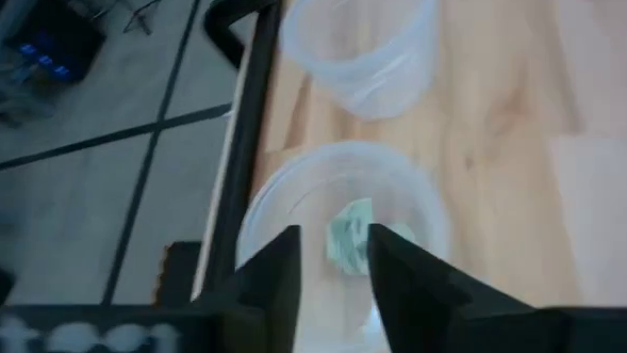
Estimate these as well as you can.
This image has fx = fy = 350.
<question>Looking at this photo, is the surface at (63,67) or the surface at (474,69) farther from where the picture was taken?</question>
<answer>The surface at (63,67).</answer>
<question>Looking at this photo, is the surface at (450,137) or the surface at (158,78) farther from where the picture was taken?</question>
<answer>The surface at (158,78).</answer>
<question>Looking at this photo, is the surface at (214,105) or the surface at (31,209) farther from where the picture was taken?</question>
<answer>The surface at (31,209).</answer>
<question>What depth does the camera see the surface at (110,173) at?</question>
<answer>~1.95 m.</answer>
<question>Estimate how far the surface at (214,105) lies from the surface at (450,137) in the physical scene.</question>
<answer>~1.68 m.</answer>
<question>Can you measure the surface at (158,78) to the surface at (110,173)?</question>
<answer>~0.66 m.</answer>
<question>how far is the surface at (31,209) from the surface at (474,69) in real life</question>
<answer>~2.76 m.</answer>
